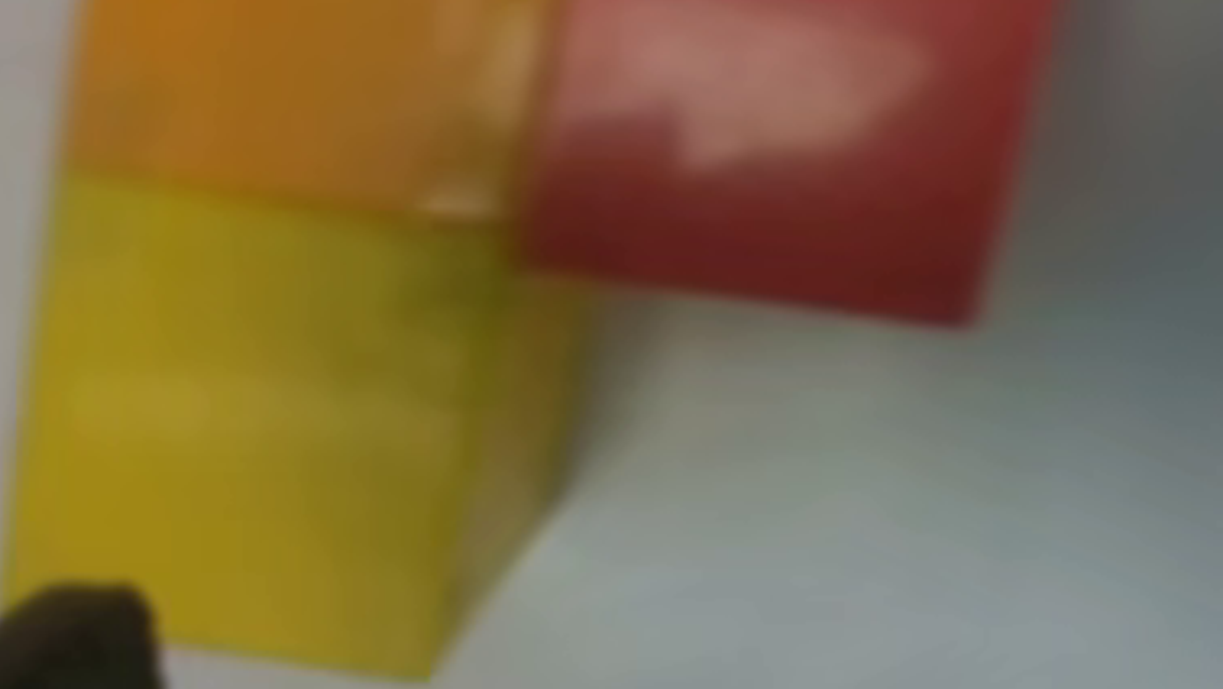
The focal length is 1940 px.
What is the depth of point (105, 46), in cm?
15.7
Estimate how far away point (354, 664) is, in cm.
15.9
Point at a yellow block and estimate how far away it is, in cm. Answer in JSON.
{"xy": [296, 415], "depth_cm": 15.8}
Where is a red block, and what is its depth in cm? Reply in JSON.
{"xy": [804, 30], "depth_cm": 15.6}
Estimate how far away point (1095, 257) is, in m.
0.201
